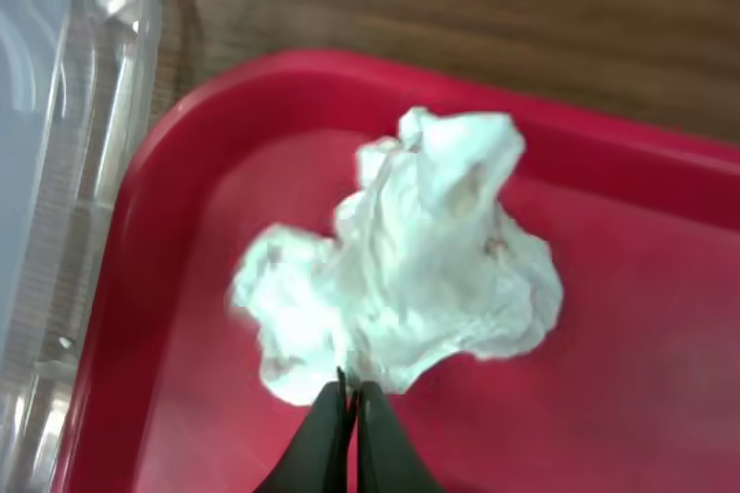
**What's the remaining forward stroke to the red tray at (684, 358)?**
Close to 1.8 centimeters.

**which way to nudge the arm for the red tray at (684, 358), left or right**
right

